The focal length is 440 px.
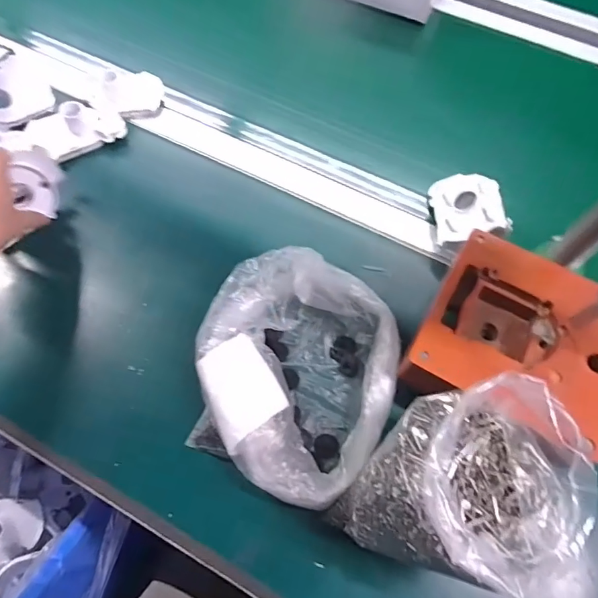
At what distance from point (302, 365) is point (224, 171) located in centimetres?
29.7

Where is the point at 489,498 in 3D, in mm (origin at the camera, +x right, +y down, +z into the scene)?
(121, 127, 277)

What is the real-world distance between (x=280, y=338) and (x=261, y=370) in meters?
0.06

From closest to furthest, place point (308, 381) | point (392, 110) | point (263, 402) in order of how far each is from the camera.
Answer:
point (263, 402) < point (308, 381) < point (392, 110)

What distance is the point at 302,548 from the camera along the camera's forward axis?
34.0 centimetres

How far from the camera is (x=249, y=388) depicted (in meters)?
0.36

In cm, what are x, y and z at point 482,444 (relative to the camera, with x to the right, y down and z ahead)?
(12.4, 9.8, 29.3)

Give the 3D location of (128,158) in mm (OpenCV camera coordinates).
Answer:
(-204, -169, 523)

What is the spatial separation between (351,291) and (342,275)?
17 millimetres

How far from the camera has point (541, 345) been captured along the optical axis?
362 millimetres

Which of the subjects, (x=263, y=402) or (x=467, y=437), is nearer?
(x=467, y=437)

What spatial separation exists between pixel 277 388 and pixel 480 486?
164 mm

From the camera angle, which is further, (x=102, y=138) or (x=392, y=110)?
(x=392, y=110)

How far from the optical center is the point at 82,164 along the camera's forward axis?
1.647 ft

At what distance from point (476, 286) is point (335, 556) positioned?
25.1cm

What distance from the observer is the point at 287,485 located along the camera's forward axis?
0.33 m

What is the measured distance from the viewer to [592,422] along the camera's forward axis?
0.32 meters

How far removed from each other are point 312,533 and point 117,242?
0.35 metres

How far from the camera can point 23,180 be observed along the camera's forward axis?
44.4 centimetres

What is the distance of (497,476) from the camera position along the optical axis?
28.6 centimetres

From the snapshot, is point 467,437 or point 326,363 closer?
point 467,437

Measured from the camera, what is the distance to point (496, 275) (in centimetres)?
37.7

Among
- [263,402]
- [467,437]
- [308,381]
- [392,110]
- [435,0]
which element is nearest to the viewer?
[467,437]
